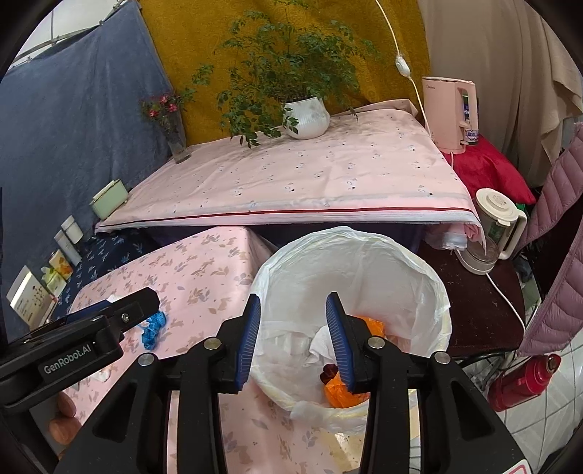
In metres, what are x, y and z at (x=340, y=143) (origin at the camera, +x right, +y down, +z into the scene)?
(0.134, -0.289, 0.589)

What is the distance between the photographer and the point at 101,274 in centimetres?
60.7

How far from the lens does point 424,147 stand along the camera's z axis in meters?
0.467

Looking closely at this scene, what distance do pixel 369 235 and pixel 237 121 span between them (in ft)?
1.696

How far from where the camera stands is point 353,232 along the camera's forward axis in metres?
0.321

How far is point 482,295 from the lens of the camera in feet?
1.436

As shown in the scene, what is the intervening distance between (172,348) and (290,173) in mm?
428

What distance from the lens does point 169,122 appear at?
926 mm

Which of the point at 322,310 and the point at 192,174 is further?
the point at 192,174

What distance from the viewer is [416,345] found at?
0.784 feet

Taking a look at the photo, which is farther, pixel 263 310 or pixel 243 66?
pixel 243 66

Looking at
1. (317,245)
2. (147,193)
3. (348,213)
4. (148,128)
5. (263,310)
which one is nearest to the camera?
(263,310)

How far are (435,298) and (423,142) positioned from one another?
1.529ft

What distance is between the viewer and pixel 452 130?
48.7 centimetres

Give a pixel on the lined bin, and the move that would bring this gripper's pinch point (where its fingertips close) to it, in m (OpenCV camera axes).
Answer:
(349, 255), offset (0.085, -0.021, 0.209)

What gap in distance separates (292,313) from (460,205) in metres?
0.327

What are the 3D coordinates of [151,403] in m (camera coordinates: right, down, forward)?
(-0.045, 0.051, 0.048)

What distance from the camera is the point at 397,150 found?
486 mm
